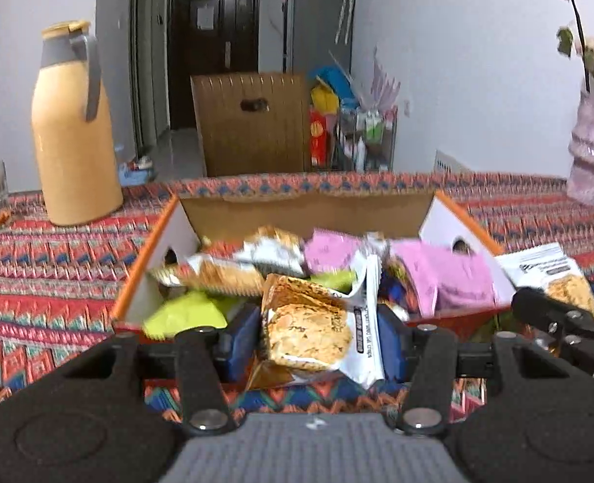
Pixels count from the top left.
Okay, the spot at pixel (398, 331) versus the spot at pixel (129, 8): which one's closer to the camera? Tell me briefly. Looks like the spot at pixel (398, 331).
Which is the more distant of the spot at pixel (501, 346) and the spot at pixel (573, 81)? Answer in a sentence. The spot at pixel (573, 81) is the more distant one.
what is the distance from camera to the spot at pixel (378, 170) minus the distance to the spot at pixel (497, 349)
Tell me briefly. About 2090 millimetres further away.
From the camera, how far is the spot at pixel (442, 239)? Tell me briefly. Looks like 411 millimetres.
I need the actual distance from the spot at pixel (129, 8) to the spot at pixel (398, 331), not the on-screen one. Tell me briefly. About 3682 millimetres apart.
If you measured straight from the spot at pixel (442, 239) to the spot at pixel (378, 170) with a ruler, what would you get? Tell me briefly. approx 1845 millimetres
